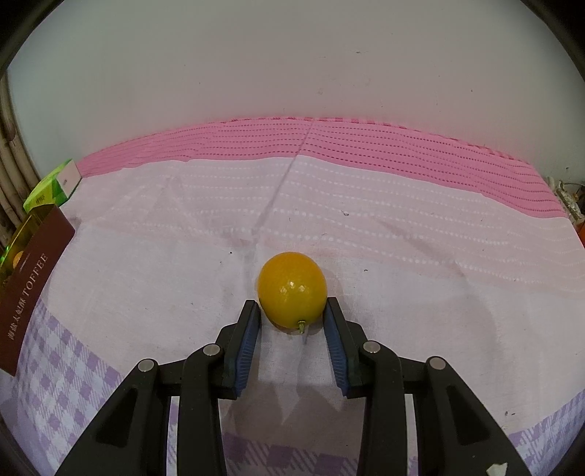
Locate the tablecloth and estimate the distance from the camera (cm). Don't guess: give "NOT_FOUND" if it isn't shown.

(402,256), 14.1 centimeters

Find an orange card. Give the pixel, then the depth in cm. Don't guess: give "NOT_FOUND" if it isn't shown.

NOT_FOUND

